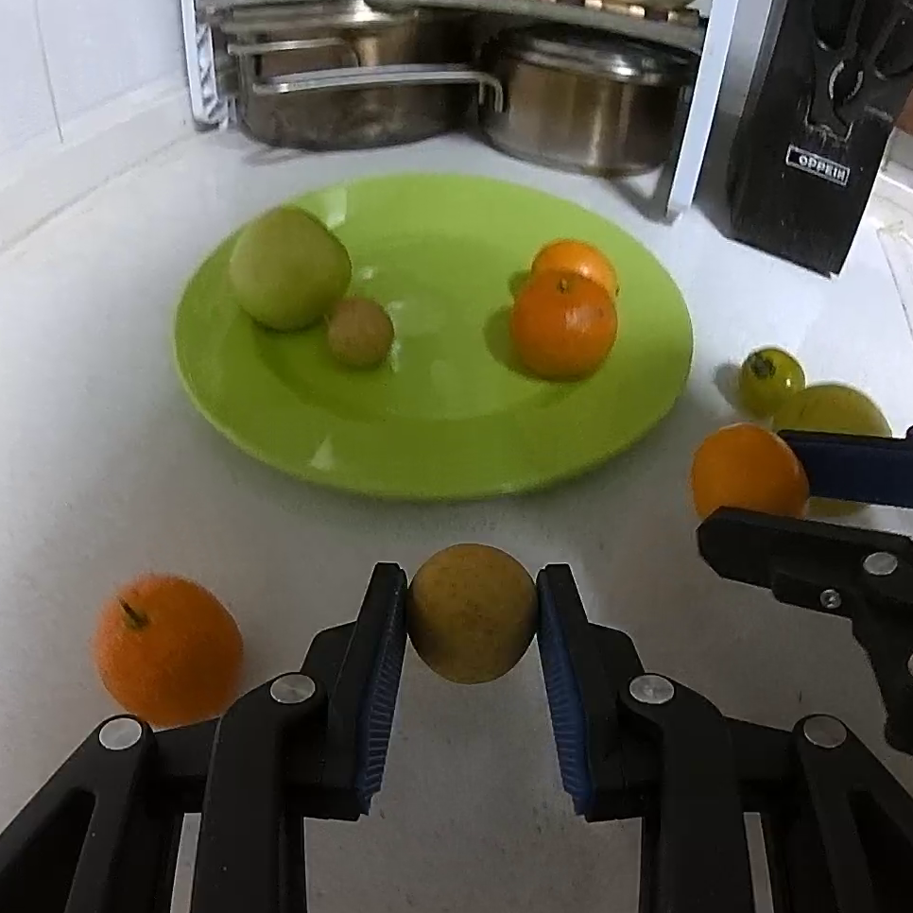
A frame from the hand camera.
Question: Stretching a string straight from the camera to each, which of the small brown fruit at pixel (359, 332) or the small yellow-brown fruit at pixel (472, 611) needs less string?
Answer: the small yellow-brown fruit

Question: If a lamp at the camera lit two equally pale objects, which would get less light, the small yellow-brown fruit at pixel (472, 611) or the green apple?
Answer: the green apple

Question: Splitting the image with a vertical line between the small yellow-brown fruit at pixel (472, 611) and the green apple, is the small yellow-brown fruit at pixel (472, 611) in the left or right part?
Answer: right

Question: To line the small yellow-brown fruit at pixel (472, 611) up vertically with the green apple in the picture, must the small yellow-brown fruit at pixel (472, 611) slide to the right?
Answer: no

Question: If a horizontal line swept up the image from its bottom edge, which would it touch first, the small brown fruit at pixel (359, 332) or the small yellow-brown fruit at pixel (472, 611)?
Answer: the small yellow-brown fruit

